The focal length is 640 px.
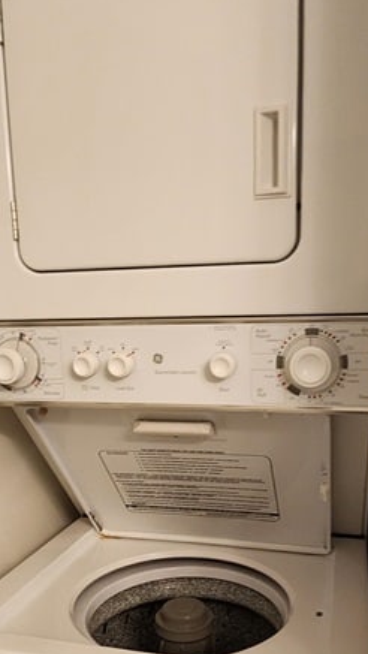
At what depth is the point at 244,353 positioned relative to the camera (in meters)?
1.16

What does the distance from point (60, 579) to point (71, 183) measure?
85 cm

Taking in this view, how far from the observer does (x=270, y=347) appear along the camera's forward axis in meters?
1.14

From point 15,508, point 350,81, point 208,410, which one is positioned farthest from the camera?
point 15,508

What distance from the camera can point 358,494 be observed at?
1429 millimetres

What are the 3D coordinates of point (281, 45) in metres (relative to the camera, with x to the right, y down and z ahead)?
(0.16, -0.44, 1.10)

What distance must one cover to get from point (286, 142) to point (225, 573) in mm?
962

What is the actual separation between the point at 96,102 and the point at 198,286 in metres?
0.37

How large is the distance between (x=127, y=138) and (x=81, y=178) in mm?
112

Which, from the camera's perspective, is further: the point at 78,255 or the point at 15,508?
the point at 15,508

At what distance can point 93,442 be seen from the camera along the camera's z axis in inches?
57.4

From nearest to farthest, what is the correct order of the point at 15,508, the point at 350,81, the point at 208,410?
the point at 350,81 → the point at 208,410 → the point at 15,508

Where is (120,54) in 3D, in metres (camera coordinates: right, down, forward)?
(-0.11, -0.46, 1.19)

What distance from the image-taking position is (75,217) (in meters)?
1.23

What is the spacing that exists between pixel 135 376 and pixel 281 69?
0.58 m

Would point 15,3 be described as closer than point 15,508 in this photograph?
Yes

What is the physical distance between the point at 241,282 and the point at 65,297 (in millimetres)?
347

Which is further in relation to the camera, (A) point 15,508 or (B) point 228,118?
(A) point 15,508

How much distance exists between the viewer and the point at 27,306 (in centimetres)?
128

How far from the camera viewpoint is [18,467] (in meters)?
1.58

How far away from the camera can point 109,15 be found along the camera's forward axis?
119 cm

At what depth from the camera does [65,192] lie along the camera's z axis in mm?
1234

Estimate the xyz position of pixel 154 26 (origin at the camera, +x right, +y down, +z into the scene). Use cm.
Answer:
(-5, -50, 117)
